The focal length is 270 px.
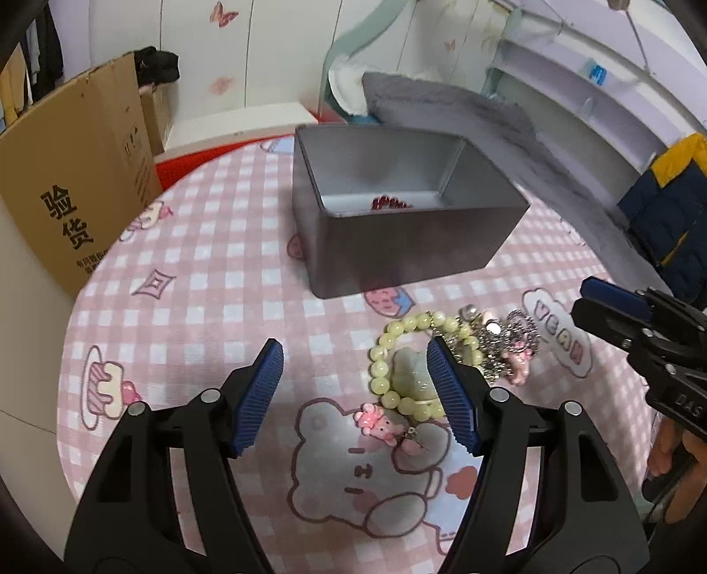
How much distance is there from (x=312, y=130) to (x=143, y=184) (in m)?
0.73

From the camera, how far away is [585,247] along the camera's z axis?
26.8cm

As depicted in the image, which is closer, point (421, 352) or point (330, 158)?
point (421, 352)

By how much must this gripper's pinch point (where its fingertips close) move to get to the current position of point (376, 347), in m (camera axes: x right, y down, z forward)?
(0.011, 0.005, 0.012)

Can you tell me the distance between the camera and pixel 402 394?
0.432 feet

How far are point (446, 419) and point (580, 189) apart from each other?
128.9cm

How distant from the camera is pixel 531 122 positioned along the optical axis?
123.5 centimetres

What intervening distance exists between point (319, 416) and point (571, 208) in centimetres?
104.4

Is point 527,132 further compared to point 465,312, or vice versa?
point 527,132

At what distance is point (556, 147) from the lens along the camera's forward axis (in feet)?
3.85

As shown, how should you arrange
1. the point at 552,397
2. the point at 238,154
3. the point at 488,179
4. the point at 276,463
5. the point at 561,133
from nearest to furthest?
1. the point at 276,463
2. the point at 552,397
3. the point at 488,179
4. the point at 238,154
5. the point at 561,133

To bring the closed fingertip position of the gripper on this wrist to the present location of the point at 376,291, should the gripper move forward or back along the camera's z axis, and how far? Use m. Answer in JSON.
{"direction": "forward", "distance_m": 0.042}

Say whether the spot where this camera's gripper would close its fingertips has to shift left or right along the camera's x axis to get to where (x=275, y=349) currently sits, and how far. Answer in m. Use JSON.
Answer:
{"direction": "left", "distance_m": 0.032}

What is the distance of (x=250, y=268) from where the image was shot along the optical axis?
165 mm

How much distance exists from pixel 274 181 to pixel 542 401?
271 millimetres

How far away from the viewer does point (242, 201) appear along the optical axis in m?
0.20

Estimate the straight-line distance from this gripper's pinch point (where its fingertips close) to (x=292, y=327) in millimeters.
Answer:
39

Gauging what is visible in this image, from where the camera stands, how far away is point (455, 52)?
1138 mm

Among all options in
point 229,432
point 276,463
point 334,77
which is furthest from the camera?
point 334,77

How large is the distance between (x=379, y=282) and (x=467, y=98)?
1353 mm

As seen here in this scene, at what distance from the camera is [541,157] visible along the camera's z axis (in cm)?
96.0

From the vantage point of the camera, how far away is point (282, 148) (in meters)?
0.26

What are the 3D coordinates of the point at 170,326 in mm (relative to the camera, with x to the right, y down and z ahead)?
(-108, 31, 131)

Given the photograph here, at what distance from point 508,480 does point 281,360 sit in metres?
0.10

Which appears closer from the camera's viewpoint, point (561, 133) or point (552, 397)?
point (552, 397)

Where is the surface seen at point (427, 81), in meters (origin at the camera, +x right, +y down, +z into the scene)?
(0.336, -0.889, 1.018)

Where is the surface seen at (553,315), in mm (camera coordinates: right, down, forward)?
(167, 36, 186)
